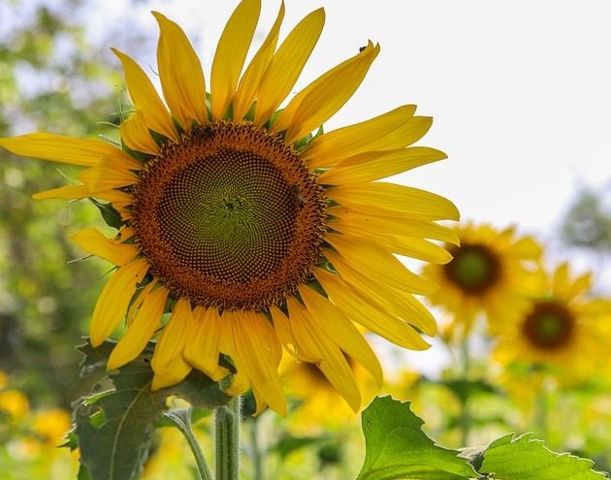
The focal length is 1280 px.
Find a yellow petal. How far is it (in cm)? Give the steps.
Location: (394, 201)
Endpoints: (327, 192), (458, 211)
Span in pixels = sqrt((458 - 327)^2 + (211 - 192)^2) = 132 px
Physical span ≈ 7.1 cm
Depth = focal length * physical span / span in pixels = 1280 * 7.1 / 132 = 68.8 cm
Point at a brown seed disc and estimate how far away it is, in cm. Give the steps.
Location: (229, 216)
Endpoints: (144, 172), (316, 263)
Span in pixels = sqrt((316 - 144)^2 + (263 - 172)^2) = 195 px
Physical span ≈ 10.6 cm
Depth = focal length * physical span / span in pixels = 1280 * 10.6 / 195 = 69.6 cm
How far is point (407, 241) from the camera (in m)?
0.691
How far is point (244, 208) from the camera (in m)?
0.700
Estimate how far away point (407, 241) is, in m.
0.691
